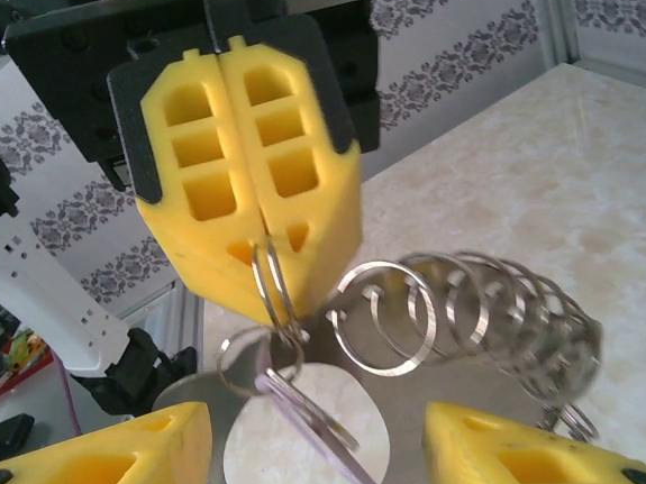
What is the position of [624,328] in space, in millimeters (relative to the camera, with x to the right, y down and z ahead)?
(261, 75, 382)

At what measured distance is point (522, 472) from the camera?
0.071 m

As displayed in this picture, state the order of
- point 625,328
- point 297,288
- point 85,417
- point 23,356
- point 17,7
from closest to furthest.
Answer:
point 297,288 < point 17,7 < point 625,328 < point 85,417 < point 23,356

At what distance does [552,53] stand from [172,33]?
80.8 centimetres

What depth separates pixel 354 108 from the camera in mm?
158

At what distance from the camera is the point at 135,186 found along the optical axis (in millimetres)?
97

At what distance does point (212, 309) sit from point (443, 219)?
386 mm

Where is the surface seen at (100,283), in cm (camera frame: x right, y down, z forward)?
(-41.9, 7.8, 81.9)

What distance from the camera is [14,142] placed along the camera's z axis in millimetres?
663

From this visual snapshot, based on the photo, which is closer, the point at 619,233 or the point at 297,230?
the point at 297,230

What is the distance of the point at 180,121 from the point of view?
0.108 meters

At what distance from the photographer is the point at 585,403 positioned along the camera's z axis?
354mm

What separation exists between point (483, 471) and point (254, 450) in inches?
18.50

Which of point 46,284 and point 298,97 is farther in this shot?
point 46,284

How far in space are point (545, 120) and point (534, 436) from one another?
2.191 feet

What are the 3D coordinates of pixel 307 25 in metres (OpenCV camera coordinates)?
(-0.004, -0.054, 0.111)

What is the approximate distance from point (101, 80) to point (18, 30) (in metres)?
0.021

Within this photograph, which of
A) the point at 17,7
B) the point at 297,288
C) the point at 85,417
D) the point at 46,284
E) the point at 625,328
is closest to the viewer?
the point at 297,288

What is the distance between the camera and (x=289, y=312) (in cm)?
9.3

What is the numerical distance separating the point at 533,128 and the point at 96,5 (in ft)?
2.121

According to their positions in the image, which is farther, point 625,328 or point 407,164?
point 407,164

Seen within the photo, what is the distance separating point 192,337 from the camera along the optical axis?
68.8cm

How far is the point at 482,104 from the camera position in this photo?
31.11 inches
